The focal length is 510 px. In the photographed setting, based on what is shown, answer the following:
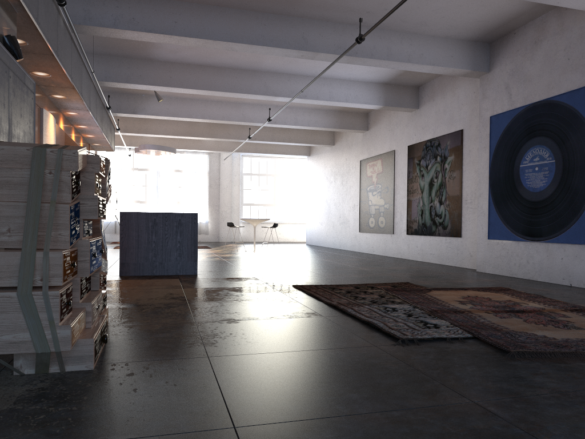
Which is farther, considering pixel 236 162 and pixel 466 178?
pixel 236 162

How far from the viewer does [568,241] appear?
703 centimetres

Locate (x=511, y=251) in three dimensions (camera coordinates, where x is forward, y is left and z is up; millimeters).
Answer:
(8177, -3184, -334)

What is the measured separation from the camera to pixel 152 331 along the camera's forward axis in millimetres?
3770

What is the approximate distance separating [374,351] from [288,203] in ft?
64.5

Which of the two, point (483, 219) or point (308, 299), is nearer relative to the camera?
point (308, 299)

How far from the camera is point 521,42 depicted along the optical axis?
26.2 ft

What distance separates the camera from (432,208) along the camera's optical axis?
11.0m

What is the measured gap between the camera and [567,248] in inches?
278

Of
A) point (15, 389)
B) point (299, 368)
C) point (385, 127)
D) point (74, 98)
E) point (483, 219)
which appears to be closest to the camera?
point (15, 389)

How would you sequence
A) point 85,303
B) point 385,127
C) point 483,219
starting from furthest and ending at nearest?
point 385,127 → point 483,219 → point 85,303

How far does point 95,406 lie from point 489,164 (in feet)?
25.7

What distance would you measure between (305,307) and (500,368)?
2.35m

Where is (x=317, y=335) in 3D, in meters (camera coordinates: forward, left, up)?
(3.70, -0.02, -0.77)

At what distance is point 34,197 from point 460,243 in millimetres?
8485

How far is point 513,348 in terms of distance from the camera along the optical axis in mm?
3211

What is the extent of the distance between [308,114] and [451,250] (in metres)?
5.85

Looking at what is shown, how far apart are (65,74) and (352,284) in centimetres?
464

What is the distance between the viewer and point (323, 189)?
1819cm

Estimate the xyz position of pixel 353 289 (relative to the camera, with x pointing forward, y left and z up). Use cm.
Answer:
(619, -49, -72)

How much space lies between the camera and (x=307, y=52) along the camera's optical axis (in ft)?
25.7

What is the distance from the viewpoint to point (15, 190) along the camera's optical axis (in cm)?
273
